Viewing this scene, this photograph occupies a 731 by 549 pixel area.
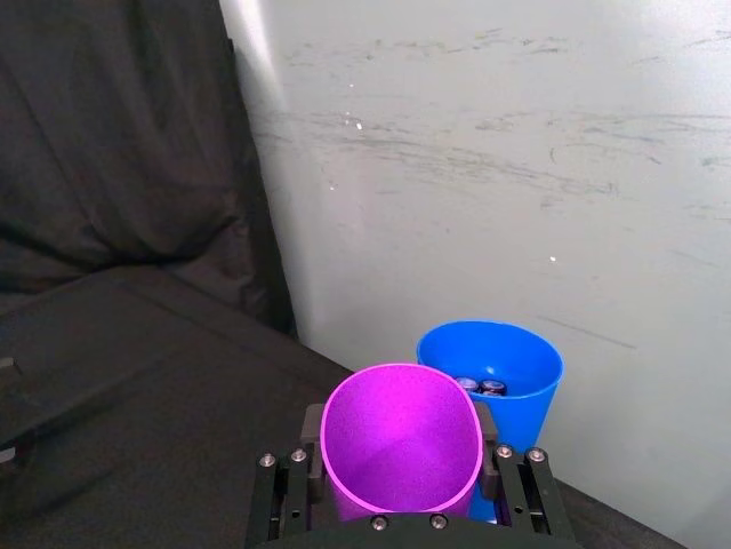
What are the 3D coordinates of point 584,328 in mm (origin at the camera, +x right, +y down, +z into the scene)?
(276, 67, 564)

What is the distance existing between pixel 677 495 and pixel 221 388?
58.3 centimetres

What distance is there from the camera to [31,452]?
16.15 inches

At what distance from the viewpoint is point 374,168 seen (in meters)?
0.704

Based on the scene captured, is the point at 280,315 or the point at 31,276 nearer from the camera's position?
the point at 31,276

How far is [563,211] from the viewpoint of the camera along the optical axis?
519 mm

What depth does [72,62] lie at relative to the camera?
0.572 m

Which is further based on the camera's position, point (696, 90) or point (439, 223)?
point (439, 223)

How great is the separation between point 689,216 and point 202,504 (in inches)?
20.00

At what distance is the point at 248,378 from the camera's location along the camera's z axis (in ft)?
1.561

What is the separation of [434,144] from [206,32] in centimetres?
37.8

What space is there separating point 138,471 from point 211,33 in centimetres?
60.3

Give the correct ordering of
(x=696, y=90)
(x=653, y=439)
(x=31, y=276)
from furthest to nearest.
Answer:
(x=31, y=276)
(x=653, y=439)
(x=696, y=90)

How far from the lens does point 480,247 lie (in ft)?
2.048

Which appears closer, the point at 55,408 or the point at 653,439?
the point at 55,408

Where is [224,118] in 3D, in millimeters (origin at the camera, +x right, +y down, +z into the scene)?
(-218, -243, 694)

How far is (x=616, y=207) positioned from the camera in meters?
0.477

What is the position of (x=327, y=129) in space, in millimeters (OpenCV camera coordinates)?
(-62, -241, 745)

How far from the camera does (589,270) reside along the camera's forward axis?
20.75 inches

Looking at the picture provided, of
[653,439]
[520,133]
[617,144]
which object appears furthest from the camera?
[653,439]

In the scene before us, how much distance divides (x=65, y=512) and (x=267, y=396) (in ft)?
0.597

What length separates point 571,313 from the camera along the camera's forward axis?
22.36 inches

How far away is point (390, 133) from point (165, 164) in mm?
332
